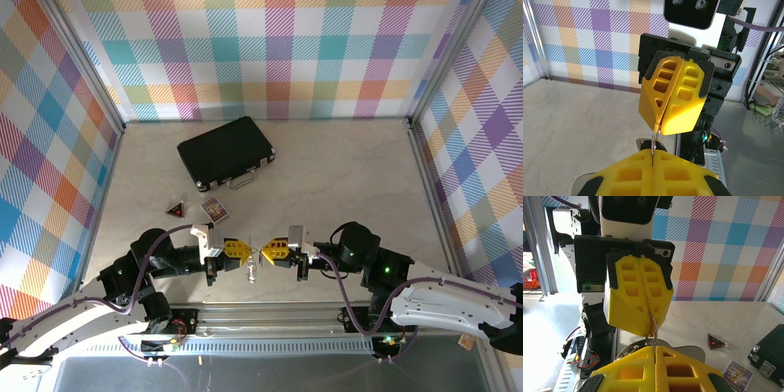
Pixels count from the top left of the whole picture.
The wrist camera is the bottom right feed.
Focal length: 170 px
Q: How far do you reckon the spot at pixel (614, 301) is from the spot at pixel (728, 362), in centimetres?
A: 47.5 cm
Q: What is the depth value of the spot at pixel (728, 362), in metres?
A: 0.477 m
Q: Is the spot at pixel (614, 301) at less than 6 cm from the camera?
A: no
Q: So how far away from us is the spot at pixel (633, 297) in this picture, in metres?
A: 0.117 m
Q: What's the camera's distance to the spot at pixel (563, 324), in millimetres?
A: 542 mm
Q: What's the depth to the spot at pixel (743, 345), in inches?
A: 21.4 in
